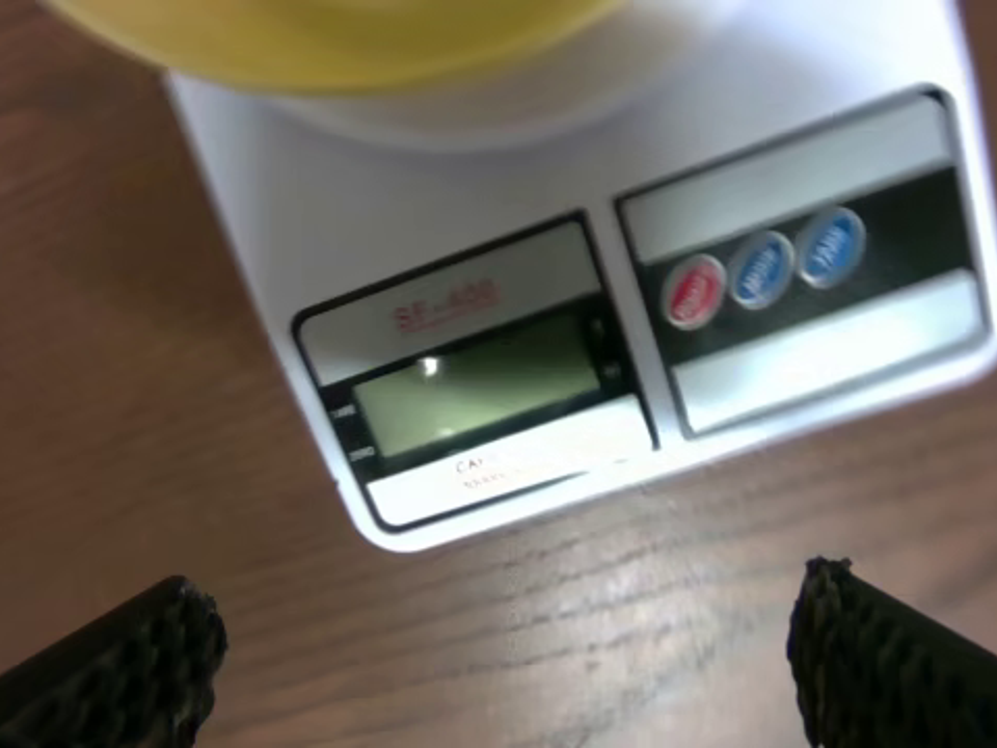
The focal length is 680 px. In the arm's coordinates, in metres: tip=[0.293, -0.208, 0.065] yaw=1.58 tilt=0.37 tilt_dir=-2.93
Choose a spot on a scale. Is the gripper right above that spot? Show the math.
Scale: pixel (580, 308)
Going straight down, the gripper lands at: (522, 499)
Offset right in the picture ≈ 0.012 m
Offset up in the picture ≈ 0.043 m
Picture right, in the arm's axes = (cos(yaw), sin(yaw)) = (cos(1.58), sin(1.58)) = (-0.009, 1.000)
Picture up, in the arm's axes = (-sin(yaw), cos(yaw)) = (-1.000, -0.009)
Move = offset right × picture right + offset up × picture up = 0.012 × (-0.009, 1.000) + 0.043 × (-1.000, -0.009) = (-0.043, 0.012) m
Goal = tip + move = (0.293, -0.208) + (-0.043, 0.012) = (0.250, -0.196) m
Length of the move = √((-0.043)² + 0.012²) = 0.045 m
Lined up (within 0.02 m)? 0.045 ≥ 0.02, so no
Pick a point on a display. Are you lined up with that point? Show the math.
Display: pixel (462, 391)
Going straight down, the gripper lands at: (522, 499)
Offset right in the picture ≈ -0.013 m
Offset up in the picture ≈ 0.025 m
Picture right, in the arm's axes = (cos(yaw), sin(yaw)) = (cos(1.58), sin(1.58)) = (-0.009, 1.000)
Picture up, in the arm's axes = (-sin(yaw), cos(yaw)) = (-1.000, -0.009)
Move = offset right × picture right + offset up × picture up = -0.013 × (-0.009, 1.000) + 0.025 × (-1.000, -0.009) = (-0.025, -0.013) m
Goal = tip + move = (0.293, -0.208) + (-0.025, -0.013) = (0.268, -0.221) m
Length of the move = √((-0.025)² + (-0.013)²) = 0.028 m
Lined up (within 0.02 m)? 0.028 ≥ 0.02, so no
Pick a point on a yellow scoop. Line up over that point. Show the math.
Yellow scoop: pixel (179, 40)
Going straight down, the gripper lands at: (522, 499)
Offset right in the picture ≈ -0.041 m
Offset up in the picture ≈ 0.077 m
Picture right, in the arm's axes = (cos(yaw), sin(yaw)) = (cos(1.58), sin(1.58)) = (-0.009, 1.000)
Picture up, in the arm's axes = (-sin(yaw), cos(yaw)) = (-1.000, -0.009)
Move = offset right × picture right + offset up × picture up = -0.041 × (-0.009, 1.000) + 0.077 × (-1.000, -0.009) = (-0.077, -0.042) m
Goal = tip + move = (0.293, -0.208) + (-0.077, -0.042) = (0.216, -0.250) m
Length of the move = √((-0.077)² + (-0.042)²) = 0.088 m
Lined up before moving (within 0.02 m)? 0.088 ≥ 0.02, so no
